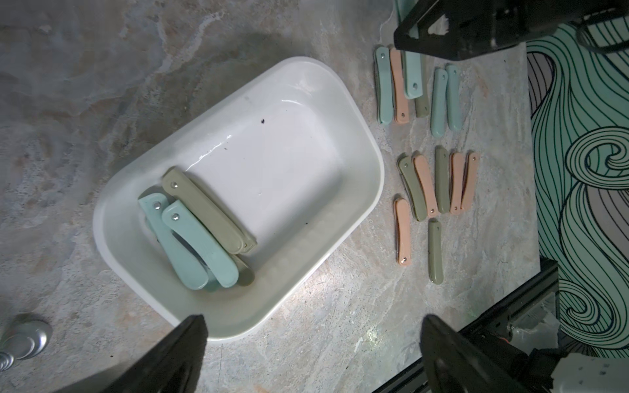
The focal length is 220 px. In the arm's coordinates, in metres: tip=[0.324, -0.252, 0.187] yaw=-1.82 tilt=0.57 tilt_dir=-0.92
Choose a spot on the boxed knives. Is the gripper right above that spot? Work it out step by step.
Boxed knives: at (207, 211)
Spot straight below the gripper: (255, 244)
Offset right in the image ≈ -0.048 m
Offset up in the image ≈ 0.036 m
Image right, in the arm's axes = (cos(yaw), sin(yaw)) = (cos(-1.82), sin(-1.82)) = (-0.247, -0.969)
Image up, in the arm's axes = (-sin(yaw), cos(yaw)) = (0.969, -0.247)
Move = offset right * image right + offset up * image up = -0.048 * (-0.247, -0.969) + 0.036 * (0.969, -0.247) = (0.047, 0.038) m
Goal = tip + move = (0.324, -0.252) + (0.047, 0.038) = (0.371, -0.214) m
Length of the move = sqrt(0.047^2 + 0.038^2) = 0.060 m
Lined up (within 0.02 m)? 0.060 >= 0.02, so no
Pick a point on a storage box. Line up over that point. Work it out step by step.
Storage box: at (289, 152)
Spot straight below the gripper: (255, 244)
Offset right in the image ≈ 0.042 m
Offset up in the image ≈ 0.099 m
Image right, in the arm's axes = (cos(yaw), sin(yaw)) = (cos(-1.82), sin(-1.82)) = (-0.247, -0.969)
Image up, in the arm's axes = (-sin(yaw), cos(yaw)) = (0.969, -0.247)
Move = offset right * image right + offset up * image up = 0.042 * (-0.247, -0.969) + 0.099 * (0.969, -0.247) = (0.086, -0.065) m
Goal = tip + move = (0.324, -0.252) + (0.086, -0.065) = (0.410, -0.317) m
Length of the move = sqrt(0.086^2 + (-0.065)^2) = 0.108 m
Already lined up (within 0.02 m)? 0.108 >= 0.02, so no
